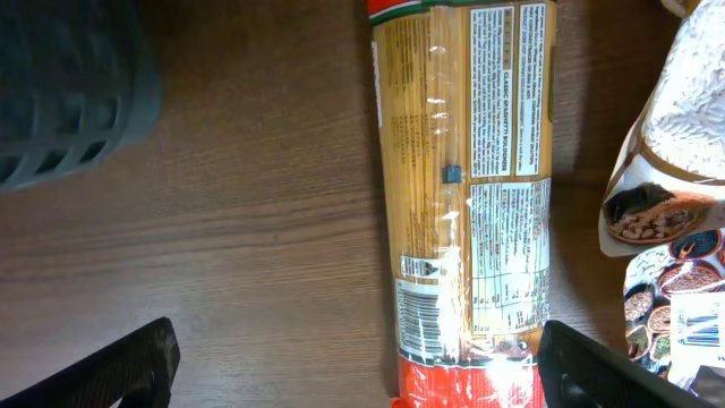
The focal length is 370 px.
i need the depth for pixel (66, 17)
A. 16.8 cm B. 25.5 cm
A
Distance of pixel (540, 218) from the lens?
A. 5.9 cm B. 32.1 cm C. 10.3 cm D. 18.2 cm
D
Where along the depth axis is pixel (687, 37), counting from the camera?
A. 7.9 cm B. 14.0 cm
B
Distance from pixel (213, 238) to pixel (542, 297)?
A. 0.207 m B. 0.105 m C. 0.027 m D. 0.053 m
A
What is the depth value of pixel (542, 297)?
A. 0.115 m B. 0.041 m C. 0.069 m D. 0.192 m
D
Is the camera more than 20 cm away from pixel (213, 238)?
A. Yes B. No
A
